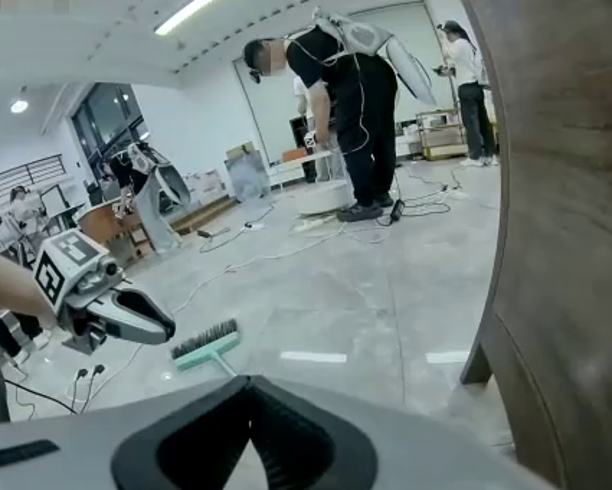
Q1. I want to know how far point (241,123) is from the camera. No need to be exact.
A1. 3.8m.

Q2. How far off is point (195,313) from whoever took this picture? No need to be exact.
A2. The depth is 0.8m.

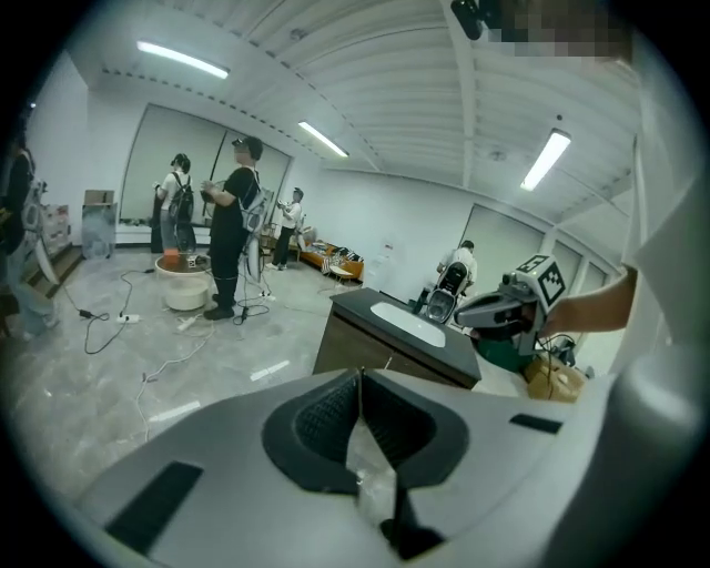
Q3. I want to know how far point (271,314) is from the camera. No need to be exact.
A3. 1.8m.

Q4. How far off is point (343,173) from whoever took this picture? No need to be exact.
A4. The depth is 4.1m.

